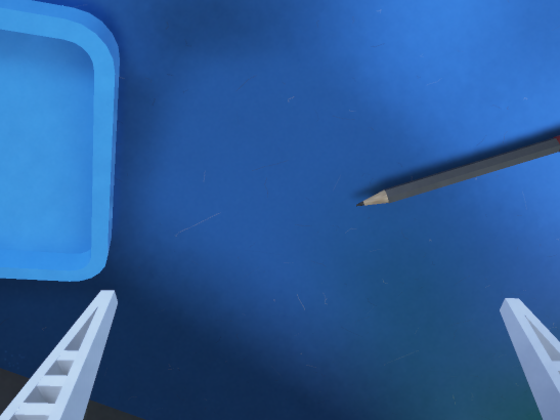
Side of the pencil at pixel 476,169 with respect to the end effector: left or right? right
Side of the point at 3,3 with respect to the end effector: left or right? left
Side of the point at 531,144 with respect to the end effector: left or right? right
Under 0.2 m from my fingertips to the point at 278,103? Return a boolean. True
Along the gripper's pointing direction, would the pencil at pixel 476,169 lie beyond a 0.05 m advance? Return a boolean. True
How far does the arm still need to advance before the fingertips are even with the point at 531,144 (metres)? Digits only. 0.116
